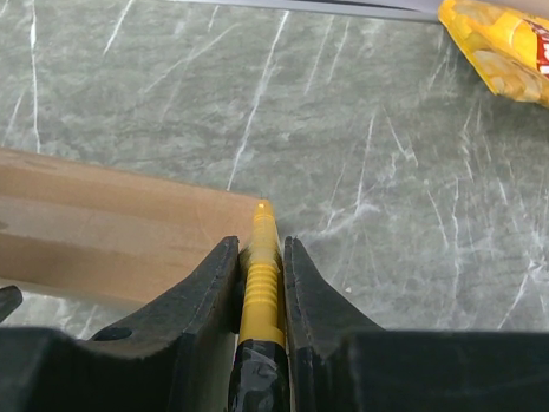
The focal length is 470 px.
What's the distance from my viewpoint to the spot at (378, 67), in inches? 17.9
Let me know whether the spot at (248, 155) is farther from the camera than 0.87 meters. no
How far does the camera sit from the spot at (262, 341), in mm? 93
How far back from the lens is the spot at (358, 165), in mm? 435
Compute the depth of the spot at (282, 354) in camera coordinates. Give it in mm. 92
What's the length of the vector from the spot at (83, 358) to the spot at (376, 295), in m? 0.398
